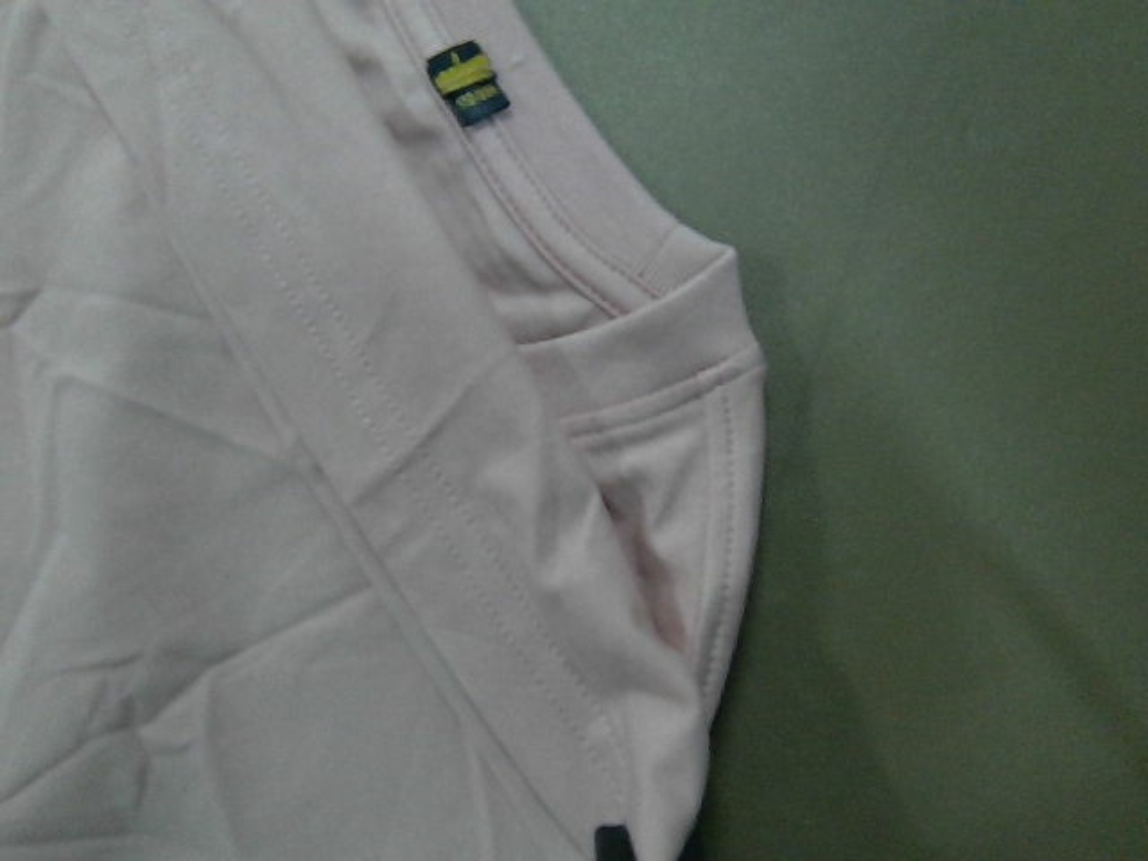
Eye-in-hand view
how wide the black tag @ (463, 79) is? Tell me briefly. Around 0.5 inches, I'd say.
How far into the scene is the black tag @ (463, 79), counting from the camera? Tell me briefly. Depth: 7.2 inches.
